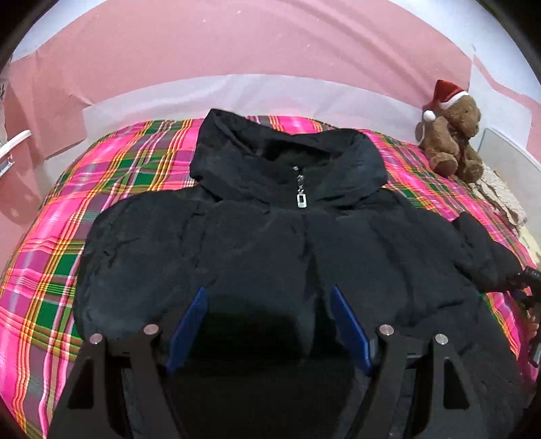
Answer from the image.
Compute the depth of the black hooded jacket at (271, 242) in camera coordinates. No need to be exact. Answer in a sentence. The depth of the black hooded jacket at (271, 242) is 17 cm.
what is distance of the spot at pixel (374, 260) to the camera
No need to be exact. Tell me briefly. The spot at pixel (374, 260) sits 17 cm from the camera.
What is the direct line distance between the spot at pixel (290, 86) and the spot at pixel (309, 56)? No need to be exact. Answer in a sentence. The spot at pixel (309, 56) lies at a distance from the spot at pixel (290, 86) of about 13 cm.
